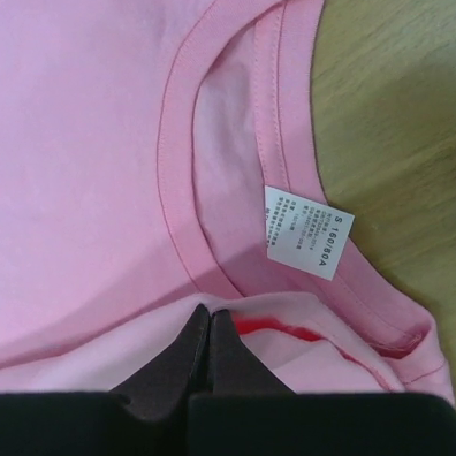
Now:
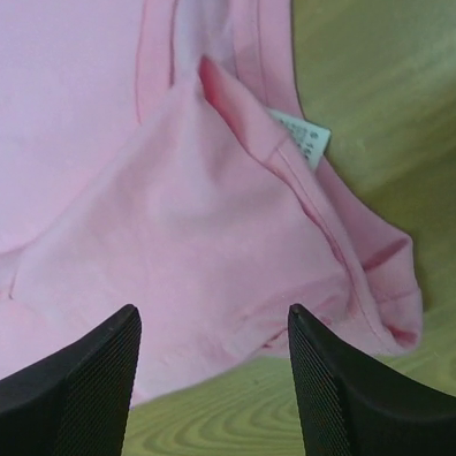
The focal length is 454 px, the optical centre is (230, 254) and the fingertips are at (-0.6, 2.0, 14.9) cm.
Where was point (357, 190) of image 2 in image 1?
[379, 265]
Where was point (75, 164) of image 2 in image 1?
[95, 241]
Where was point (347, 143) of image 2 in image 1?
[369, 225]
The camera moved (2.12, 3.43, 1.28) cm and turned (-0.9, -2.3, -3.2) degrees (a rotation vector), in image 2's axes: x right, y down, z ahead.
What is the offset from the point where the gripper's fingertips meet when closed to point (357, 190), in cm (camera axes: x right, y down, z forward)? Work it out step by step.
In image 1: (379, 265)
Lens distortion: small
Corrected for the turn = (379, 265) rotated by (0.9, 2.3, 3.2) degrees = (399, 267)
Parallax in y = 267 - 190 = 77 px
Pixels from centre = 267 - 254 = 13 px
Depth = (focal length * move down - pixels from centre * move ahead) / parallax = (454 * 3.43 - 13 * 1.28) / 77 = (1557.22 - 16.64) / 77 = 1540.58 / 77 = 20.0 cm
Right of the camera = (x - centre x) * depth / focal length = (357 - 230) * 20.0 / 454 = 5.6 cm
Down from the camera = (y - centre y) * depth / focal length = (190 - 254) * 20.0 / 454 = -2.8 cm
Offset = (right, down, depth) - fingertips = (5.6, -2.8, 20.0) - (-0.6, 2.0, 14.9) = (6.2, -4.8, 5.1) cm
Between the fingers? no
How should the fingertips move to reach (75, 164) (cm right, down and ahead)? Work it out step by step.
In image 1: (95, 241)
Lens distortion: small
Corrected for the turn = (95, 241) rotated by (0.9, 2.3, 3.2) degrees = (116, 227)
Parallax in y = 227 - 164 = 63 px
Pixels from centre = 227 - 254 = -27 px
Depth = (focal length * move down - pixels from centre * move ahead) / parallax = (454 * 3.43 - (-27) * 1.28) / 63 = (1557.22 - (-34.56)) / 63 = 1591.78 / 63 = 25.3 cm
Right of the camera = (x - centre x) * depth / focal length = (75 - 230) * 25.3 / 454 = -8.6 cm
Down from the camera = (y - centre y) * depth / focal length = (164 - 254) * 25.3 / 454 = -5.0 cm
Offset = (right, down, depth) - fingertips = (-8.6, -5.0, 25.3) - (-0.6, 2.0, 14.9) = (-8.0, -7.0, 10.4) cm
Between the fingers? no
